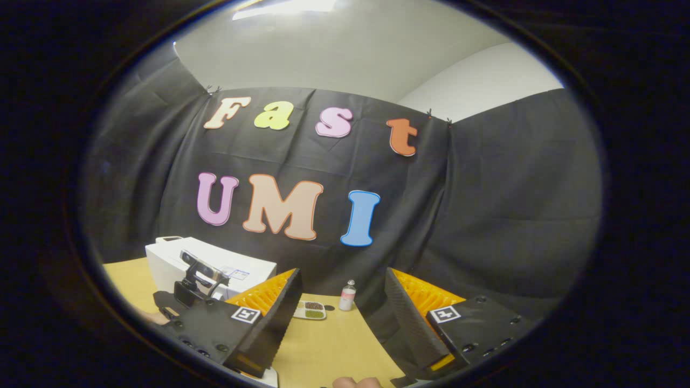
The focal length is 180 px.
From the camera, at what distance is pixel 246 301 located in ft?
0.250

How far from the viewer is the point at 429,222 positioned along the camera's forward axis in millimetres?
813

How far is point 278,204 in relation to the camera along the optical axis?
786 millimetres

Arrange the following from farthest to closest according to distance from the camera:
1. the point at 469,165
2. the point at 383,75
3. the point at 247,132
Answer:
the point at 383,75, the point at 247,132, the point at 469,165

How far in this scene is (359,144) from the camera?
2.824 feet

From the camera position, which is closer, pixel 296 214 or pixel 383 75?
pixel 296 214

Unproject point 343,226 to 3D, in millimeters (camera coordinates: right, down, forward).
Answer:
(-15, 156, 813)

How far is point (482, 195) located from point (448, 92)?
3.911 feet

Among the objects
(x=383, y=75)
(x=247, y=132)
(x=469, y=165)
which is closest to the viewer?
(x=469, y=165)

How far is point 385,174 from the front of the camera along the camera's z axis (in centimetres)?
85.6

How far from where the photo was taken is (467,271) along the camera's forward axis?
1.665 feet

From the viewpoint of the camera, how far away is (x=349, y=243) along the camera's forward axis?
2.636 feet

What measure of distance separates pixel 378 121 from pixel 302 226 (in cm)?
76.3

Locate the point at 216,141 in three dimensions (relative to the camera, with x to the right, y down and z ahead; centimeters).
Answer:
(-76.8, -37.5, 75.7)

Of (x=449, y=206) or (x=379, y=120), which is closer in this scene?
(x=449, y=206)

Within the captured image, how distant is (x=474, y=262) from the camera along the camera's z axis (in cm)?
49.7

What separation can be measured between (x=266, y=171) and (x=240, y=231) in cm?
37.6

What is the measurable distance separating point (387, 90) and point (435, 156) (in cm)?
160.4

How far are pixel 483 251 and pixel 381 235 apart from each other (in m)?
0.496

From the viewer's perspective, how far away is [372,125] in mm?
884

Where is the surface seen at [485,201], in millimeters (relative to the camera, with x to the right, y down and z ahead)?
(582, 19, 548)

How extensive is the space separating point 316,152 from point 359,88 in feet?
5.565

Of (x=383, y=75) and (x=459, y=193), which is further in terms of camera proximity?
(x=383, y=75)
